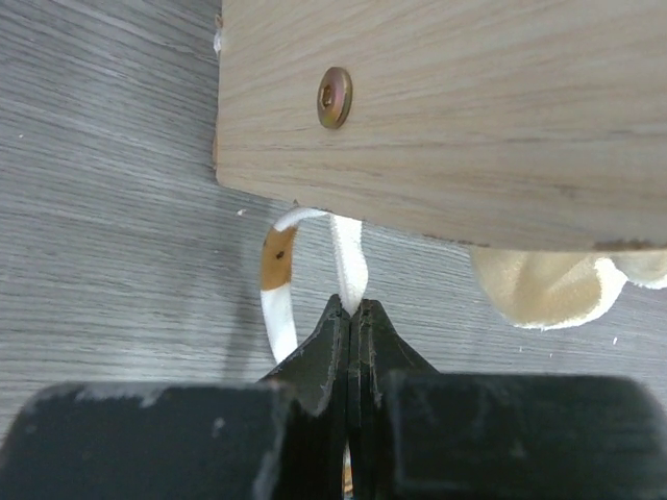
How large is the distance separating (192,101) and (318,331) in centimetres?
10.6

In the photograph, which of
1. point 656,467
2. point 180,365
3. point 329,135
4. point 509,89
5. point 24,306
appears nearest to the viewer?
point 656,467

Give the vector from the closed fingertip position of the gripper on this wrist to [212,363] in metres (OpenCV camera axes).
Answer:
(-0.058, 0.028, 0.042)

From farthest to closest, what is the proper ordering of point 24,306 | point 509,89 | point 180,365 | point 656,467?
point 180,365 > point 24,306 > point 509,89 > point 656,467

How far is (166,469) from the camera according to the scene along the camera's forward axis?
0.03 m

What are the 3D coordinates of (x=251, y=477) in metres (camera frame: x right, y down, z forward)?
(-0.005, 0.015, 0.030)

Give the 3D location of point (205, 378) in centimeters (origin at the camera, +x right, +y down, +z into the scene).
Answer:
(-5.3, 5.4, 19.1)

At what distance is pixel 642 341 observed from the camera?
361mm

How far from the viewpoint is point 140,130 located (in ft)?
0.53

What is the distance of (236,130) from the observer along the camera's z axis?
0.494 ft

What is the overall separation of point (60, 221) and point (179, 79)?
0.06 metres

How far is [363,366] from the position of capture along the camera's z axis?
0.287 ft

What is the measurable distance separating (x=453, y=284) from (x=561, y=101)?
204mm

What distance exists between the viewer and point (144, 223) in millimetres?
169

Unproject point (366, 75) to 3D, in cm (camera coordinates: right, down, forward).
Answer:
(0.6, -3.3, 8.4)

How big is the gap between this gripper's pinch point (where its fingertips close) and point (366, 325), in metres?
0.04

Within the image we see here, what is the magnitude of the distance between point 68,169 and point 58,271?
1.37 inches

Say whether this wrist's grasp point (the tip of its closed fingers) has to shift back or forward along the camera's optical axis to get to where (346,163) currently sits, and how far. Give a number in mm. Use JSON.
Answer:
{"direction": "back", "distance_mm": 59}

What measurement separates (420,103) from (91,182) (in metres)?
0.13

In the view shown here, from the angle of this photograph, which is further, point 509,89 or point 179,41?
point 179,41

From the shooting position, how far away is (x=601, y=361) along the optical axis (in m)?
0.34

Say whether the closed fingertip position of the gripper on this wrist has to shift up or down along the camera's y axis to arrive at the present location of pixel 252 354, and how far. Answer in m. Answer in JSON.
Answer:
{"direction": "down", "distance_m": 0.027}

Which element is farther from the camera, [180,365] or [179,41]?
[180,365]

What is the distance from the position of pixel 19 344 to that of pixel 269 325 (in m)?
0.09

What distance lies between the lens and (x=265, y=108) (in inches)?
5.05

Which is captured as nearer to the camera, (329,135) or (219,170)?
(329,135)

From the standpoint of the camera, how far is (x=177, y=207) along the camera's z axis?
0.568 feet
